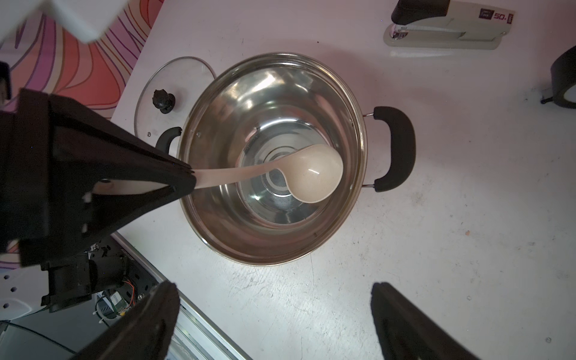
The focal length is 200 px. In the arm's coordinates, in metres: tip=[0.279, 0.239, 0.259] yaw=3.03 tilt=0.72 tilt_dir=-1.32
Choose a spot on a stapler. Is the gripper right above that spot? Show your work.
Stapler: at (445, 24)
Going straight down, the gripper lands at: (324, 245)
Gap right in the picture ~ 0.183 m
Gap up in the picture ~ 0.291 m
Picture right, in the arm's axes = (cos(yaw), sin(yaw)) = (cos(3.03), sin(3.03)) = (-0.994, 0.111)
Picture up, in the arm's axes = (-sin(yaw), cos(yaw)) = (-0.111, -0.994)
Move = gap right * picture right + gap up * picture up = 0.183 * (-0.994, 0.111) + 0.291 * (-0.111, -0.994) = (-0.214, -0.269) m
Goal = tip + move = (0.279, 0.239) + (-0.214, -0.269) = (0.065, -0.030) m
Length of the move = sqrt((-0.214)**2 + (-0.269)**2) = 0.344 m
Lined up (within 0.02 m)? 0.344 >= 0.02, so no
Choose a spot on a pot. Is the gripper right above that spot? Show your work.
Pot: at (279, 104)
Going straight down, the gripper lands at: (324, 245)
Gap right in the picture ~ -0.065 m
Gap up in the picture ~ 0.221 m
Picture right, in the arm's axes = (cos(yaw), sin(yaw)) = (cos(3.03), sin(3.03)) = (-0.994, 0.111)
Picture up, in the arm's axes = (-sin(yaw), cos(yaw)) = (-0.111, -0.994)
Move = gap right * picture right + gap up * picture up = -0.065 * (-0.994, 0.111) + 0.221 * (-0.111, -0.994) = (0.040, -0.227) m
Goal = tip + move = (0.279, 0.239) + (0.040, -0.227) = (0.319, 0.012) m
Length of the move = sqrt(0.040**2 + (-0.227)**2) = 0.230 m
Lined up (within 0.02 m)? 0.230 >= 0.02, so no
